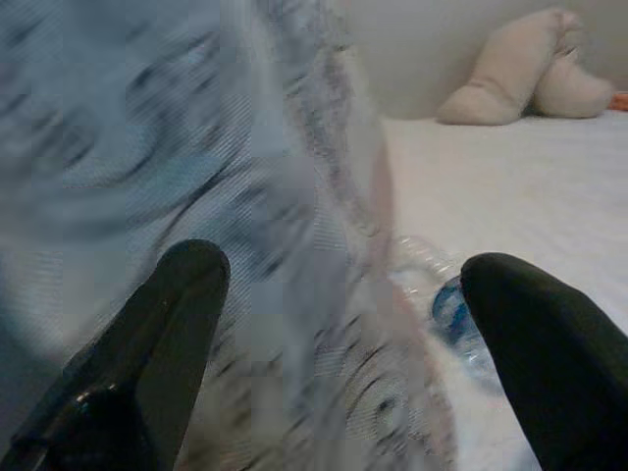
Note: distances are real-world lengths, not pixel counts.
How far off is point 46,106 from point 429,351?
34.6cm

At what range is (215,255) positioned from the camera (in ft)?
0.313

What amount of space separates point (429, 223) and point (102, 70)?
0.550 meters

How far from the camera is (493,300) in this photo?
0.091m

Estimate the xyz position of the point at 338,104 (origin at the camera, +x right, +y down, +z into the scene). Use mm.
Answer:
(20, -138, 417)

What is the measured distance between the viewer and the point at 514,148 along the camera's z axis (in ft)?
2.998

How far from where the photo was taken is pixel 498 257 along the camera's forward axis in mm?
95

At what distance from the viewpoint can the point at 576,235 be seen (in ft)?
1.852

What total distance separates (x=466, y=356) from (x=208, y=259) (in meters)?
0.314

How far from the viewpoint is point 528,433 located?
0.077m

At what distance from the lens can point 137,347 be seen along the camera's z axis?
0.062 meters

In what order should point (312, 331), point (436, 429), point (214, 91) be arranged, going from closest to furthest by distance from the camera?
point (214, 91)
point (312, 331)
point (436, 429)

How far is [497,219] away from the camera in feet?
2.034

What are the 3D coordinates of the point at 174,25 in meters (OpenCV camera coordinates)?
(-0.045, -0.065, 0.122)

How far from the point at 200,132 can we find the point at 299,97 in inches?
5.42

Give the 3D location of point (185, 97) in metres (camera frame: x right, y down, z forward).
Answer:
(-0.041, -0.043, 0.123)

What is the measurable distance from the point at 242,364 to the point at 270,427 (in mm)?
28

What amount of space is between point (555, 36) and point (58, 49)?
1.316 metres

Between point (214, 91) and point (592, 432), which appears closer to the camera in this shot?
point (592, 432)

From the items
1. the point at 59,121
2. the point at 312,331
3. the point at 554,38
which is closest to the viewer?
the point at 59,121

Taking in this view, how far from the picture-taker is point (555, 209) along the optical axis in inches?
25.28

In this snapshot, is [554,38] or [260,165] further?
[554,38]

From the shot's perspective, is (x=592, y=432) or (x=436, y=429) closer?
(x=592, y=432)
